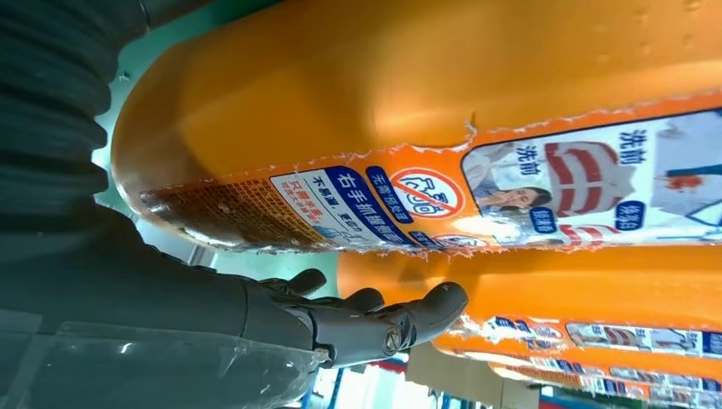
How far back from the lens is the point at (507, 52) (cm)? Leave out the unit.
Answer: 6.1
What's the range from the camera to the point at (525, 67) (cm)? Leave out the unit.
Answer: 6.0
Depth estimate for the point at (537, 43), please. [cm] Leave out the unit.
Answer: 5.9
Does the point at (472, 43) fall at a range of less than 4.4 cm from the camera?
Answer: No
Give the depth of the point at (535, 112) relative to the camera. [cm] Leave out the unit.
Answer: 6.2
